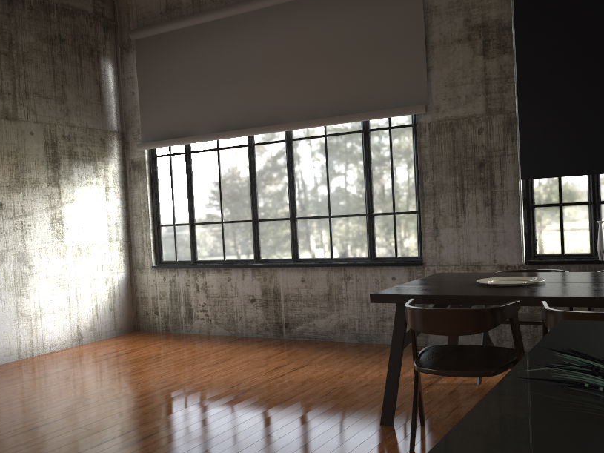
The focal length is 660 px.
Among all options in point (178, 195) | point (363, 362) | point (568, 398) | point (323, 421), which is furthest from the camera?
point (178, 195)

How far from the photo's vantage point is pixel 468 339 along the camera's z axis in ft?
24.6

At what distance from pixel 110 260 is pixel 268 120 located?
10.6 ft

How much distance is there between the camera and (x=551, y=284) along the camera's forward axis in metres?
4.97

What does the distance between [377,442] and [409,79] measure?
178 inches

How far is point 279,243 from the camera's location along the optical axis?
8.86 metres

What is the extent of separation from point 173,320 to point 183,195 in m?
1.86

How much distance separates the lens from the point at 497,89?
7.22 meters

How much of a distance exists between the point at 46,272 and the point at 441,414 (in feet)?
19.1

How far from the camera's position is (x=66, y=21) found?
30.2 feet

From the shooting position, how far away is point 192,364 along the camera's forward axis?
7496 millimetres

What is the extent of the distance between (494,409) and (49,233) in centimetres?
852

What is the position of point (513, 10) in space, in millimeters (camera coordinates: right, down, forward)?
(2291, -2330, 7118)

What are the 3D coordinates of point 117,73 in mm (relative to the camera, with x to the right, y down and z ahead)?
(-2787, -2316, 9997)

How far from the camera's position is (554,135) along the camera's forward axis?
22.8 feet

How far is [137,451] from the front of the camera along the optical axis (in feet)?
15.4

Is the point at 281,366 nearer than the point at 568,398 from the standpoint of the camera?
No

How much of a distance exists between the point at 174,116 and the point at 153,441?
566 cm

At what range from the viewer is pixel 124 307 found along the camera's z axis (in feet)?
32.5

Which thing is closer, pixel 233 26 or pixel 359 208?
pixel 359 208

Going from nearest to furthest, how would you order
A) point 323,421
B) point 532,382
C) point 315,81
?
point 532,382
point 323,421
point 315,81

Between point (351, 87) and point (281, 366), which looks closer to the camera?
point (281, 366)

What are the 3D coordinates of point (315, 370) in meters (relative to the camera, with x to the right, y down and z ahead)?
(0.14, 1.51, 6.87)
